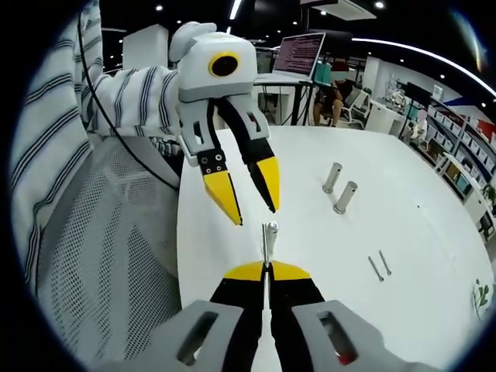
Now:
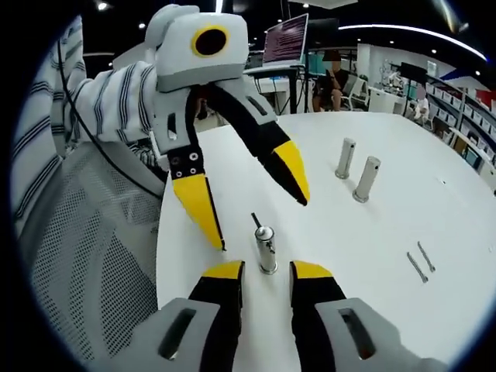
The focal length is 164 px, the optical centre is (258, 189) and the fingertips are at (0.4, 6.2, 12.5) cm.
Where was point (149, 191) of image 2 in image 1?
[167, 182]
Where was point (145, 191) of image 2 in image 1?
[163, 182]
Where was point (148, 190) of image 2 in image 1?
[166, 182]
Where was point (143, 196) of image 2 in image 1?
[162, 186]
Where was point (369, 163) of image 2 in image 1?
[349, 186]
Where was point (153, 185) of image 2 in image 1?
[170, 177]
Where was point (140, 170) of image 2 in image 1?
[160, 163]
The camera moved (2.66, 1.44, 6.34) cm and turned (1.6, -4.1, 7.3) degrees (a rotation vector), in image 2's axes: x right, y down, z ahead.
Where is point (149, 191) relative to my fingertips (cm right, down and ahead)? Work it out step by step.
Same point in image 1: (167, 182)
Lens distortion: too large to triangulate
Depth by eye ≈ 23.6 cm
Right of the camera ≈ -18.6 cm
Down from the camera ≈ 0.3 cm
Offset = (right, down, depth) − fingertips = (-18.6, 0.3, 23.6) − (0.4, 6.2, 12.5) = (-19.0, -5.9, 11.1) cm
Between the fingers? no
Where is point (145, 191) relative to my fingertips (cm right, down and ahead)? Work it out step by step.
Same point in image 1: (163, 182)
Lens distortion: too large to triangulate
Depth by eye ≈ 22.6 cm
Right of the camera ≈ -18.9 cm
Down from the camera ≈ 0.3 cm
Offset = (right, down, depth) − fingertips = (-18.9, 0.3, 22.6) − (0.4, 6.2, 12.5) = (-19.3, -5.9, 10.1) cm
Between the fingers? no
